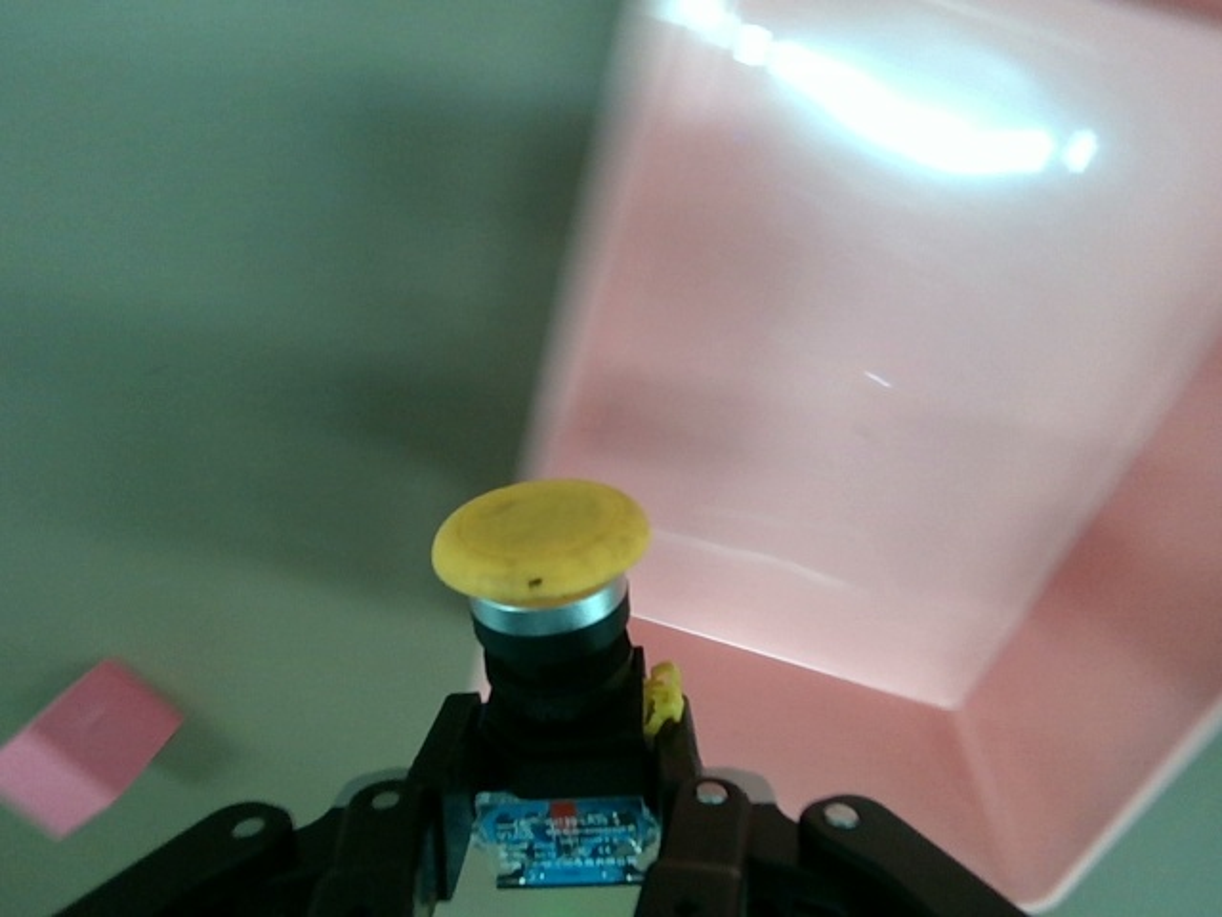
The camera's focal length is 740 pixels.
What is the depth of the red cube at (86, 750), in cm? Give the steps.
True size ≈ 6.1 cm
Edge pixels: (48, 707), (123, 791)
Size in pixels = √((123 - 48)² + (791 - 707)²) = 113 px
Depth = focal length × true size / size in pixels = 740 × 6.1 / 113 = 39.9 cm
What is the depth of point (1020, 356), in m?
0.296
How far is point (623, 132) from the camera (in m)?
0.278
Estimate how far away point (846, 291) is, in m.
0.294
